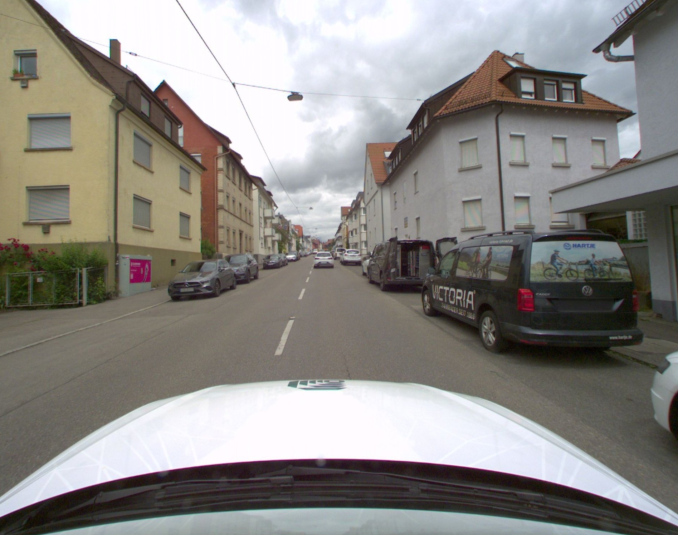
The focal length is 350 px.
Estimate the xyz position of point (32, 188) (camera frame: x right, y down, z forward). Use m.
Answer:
(-12.22, -3.07, 12.68)

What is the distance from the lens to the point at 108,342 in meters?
6.50

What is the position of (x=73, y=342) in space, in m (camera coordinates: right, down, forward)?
(-5.32, 1.48, 6.61)

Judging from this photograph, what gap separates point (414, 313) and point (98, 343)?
6917mm

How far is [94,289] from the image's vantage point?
1200cm

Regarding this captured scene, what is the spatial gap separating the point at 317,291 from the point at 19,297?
11.3m

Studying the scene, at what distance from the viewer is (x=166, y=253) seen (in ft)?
58.6

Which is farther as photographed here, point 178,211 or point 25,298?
point 178,211

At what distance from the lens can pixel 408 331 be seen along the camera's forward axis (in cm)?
683

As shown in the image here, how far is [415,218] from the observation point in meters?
23.7

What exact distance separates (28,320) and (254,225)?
3796cm

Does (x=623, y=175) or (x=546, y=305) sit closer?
(x=546, y=305)

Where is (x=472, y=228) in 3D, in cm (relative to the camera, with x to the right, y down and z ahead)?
(635, -188, 1732)

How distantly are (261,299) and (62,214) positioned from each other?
8.99 meters

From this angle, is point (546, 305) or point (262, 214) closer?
point (546, 305)

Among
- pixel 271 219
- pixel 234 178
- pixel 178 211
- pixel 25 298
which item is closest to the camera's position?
pixel 25 298

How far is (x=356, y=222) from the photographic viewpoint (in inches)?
2486

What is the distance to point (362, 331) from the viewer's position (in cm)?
674

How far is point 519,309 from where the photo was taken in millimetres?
4928

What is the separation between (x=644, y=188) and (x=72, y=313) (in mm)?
14181

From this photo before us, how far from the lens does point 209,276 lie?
12.6 meters

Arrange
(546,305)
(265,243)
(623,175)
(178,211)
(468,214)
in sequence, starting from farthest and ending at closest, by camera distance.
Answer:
(265,243) > (178,211) > (468,214) > (623,175) > (546,305)

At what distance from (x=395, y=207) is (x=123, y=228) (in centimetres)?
2148
